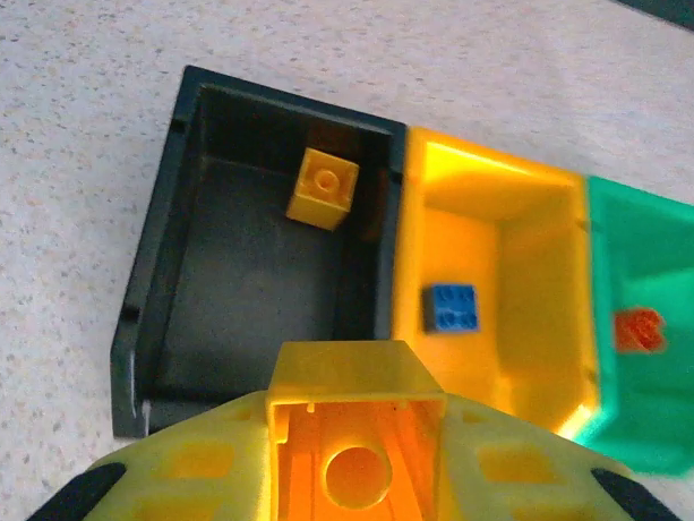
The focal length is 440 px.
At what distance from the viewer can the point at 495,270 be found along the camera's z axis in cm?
32.6

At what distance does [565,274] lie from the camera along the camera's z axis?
26.3cm

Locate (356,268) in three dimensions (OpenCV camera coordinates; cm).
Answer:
(0.5, 0.5, 25.8)

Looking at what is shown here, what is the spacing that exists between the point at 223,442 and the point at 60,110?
0.28 meters

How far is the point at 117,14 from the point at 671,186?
1.590 ft

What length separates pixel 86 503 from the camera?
55mm

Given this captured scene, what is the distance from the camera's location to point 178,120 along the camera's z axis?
0.21 m

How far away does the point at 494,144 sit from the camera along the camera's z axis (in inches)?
14.10

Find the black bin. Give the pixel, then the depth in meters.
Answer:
[147, 314], 0.194 meters

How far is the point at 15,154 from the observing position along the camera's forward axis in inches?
10.08

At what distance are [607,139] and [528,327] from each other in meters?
0.23

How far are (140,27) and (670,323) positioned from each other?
0.43 metres

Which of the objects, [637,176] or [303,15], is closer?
[303,15]

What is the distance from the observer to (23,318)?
23.8cm

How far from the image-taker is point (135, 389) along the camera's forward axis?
0.646ft

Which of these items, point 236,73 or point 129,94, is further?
point 236,73

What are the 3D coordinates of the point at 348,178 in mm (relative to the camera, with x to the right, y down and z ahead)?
(1, -49, 264)

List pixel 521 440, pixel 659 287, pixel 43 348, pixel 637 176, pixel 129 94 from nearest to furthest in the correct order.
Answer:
pixel 521 440, pixel 43 348, pixel 129 94, pixel 659 287, pixel 637 176

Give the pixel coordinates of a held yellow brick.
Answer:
[356,421]
